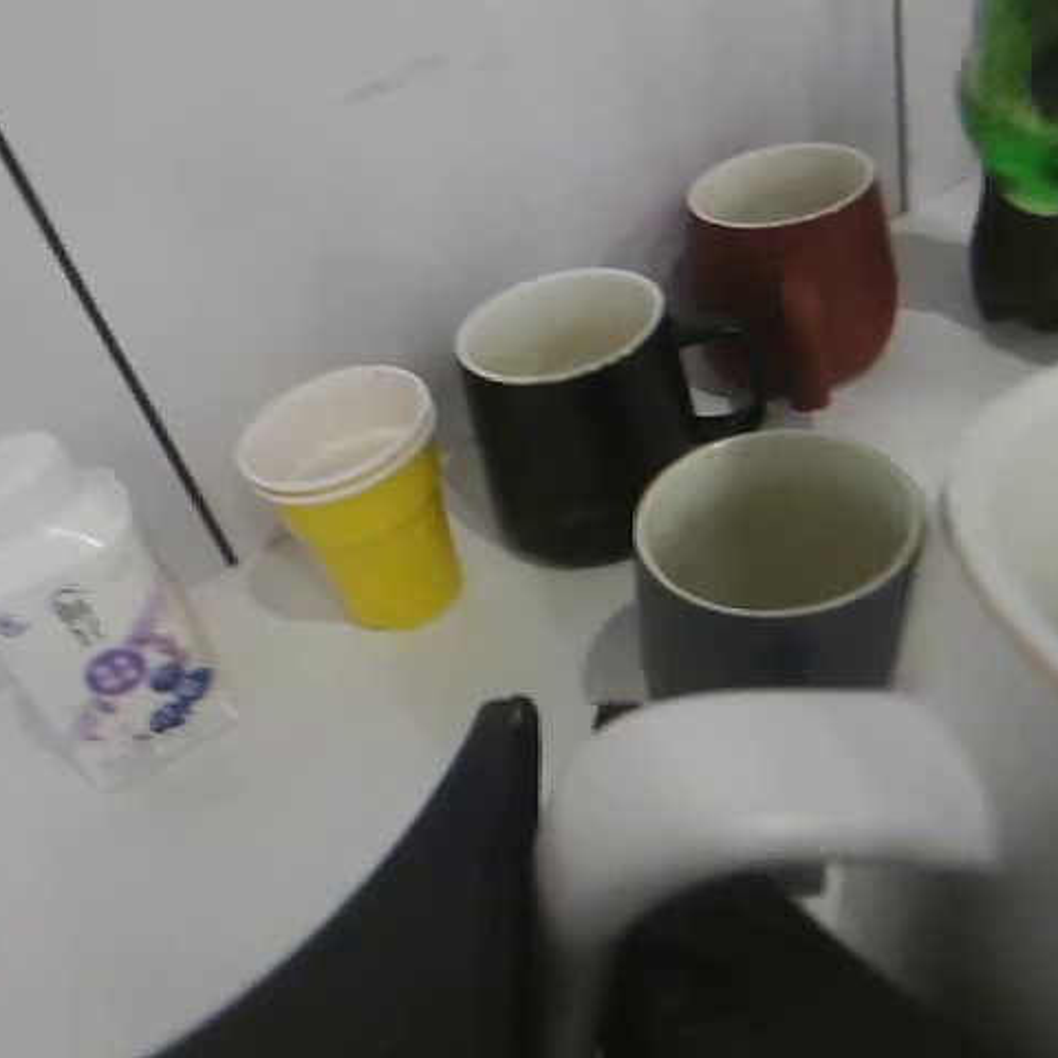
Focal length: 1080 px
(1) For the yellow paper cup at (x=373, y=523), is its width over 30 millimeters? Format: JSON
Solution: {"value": true}
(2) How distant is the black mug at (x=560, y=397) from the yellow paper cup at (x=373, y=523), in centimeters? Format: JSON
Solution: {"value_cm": 8.0}
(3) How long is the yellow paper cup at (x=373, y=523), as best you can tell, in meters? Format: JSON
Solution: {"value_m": 0.101}
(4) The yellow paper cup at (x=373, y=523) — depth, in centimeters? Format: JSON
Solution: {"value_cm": 38.3}
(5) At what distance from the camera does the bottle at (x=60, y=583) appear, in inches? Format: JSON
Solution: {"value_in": 13.6}
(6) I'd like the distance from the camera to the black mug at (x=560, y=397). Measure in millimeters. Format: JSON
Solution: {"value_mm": 384}
